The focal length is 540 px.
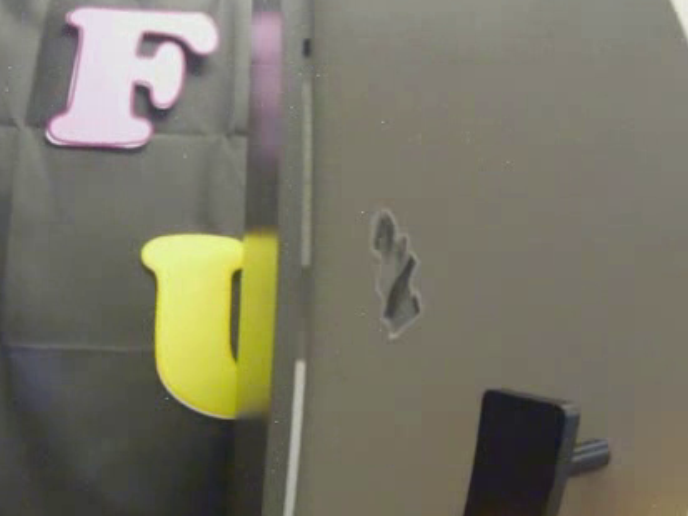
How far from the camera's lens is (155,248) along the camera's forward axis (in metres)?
0.806

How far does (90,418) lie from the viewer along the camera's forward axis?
2.404 ft

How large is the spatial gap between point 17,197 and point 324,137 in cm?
65.3

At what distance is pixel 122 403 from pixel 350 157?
651 millimetres

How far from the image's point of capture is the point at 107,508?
0.719 metres

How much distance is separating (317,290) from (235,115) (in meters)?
0.672

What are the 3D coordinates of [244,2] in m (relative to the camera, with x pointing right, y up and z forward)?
(-0.171, 0.590, 0.955)

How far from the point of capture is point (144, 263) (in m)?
0.808

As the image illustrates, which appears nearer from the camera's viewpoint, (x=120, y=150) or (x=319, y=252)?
(x=319, y=252)

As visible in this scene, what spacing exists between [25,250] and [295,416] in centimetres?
63.8

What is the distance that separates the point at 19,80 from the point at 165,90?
0.899ft

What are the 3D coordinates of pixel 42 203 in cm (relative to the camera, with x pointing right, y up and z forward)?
(-48.4, 10.6, 76.2)

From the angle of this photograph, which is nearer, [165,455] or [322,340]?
[322,340]

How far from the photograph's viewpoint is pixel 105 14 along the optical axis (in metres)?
0.841

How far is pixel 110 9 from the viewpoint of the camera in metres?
0.858

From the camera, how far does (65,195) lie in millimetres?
779

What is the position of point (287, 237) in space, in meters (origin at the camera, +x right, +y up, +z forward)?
(-0.036, 0.015, 0.337)

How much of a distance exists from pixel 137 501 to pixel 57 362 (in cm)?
29.8

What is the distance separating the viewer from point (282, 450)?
32.4 cm

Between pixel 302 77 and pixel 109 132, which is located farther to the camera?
pixel 109 132

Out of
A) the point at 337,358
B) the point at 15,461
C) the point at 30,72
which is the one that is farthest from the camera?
the point at 30,72

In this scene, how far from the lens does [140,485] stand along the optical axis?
2.442 ft

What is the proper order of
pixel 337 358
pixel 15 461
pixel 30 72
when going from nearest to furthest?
pixel 337 358
pixel 15 461
pixel 30 72
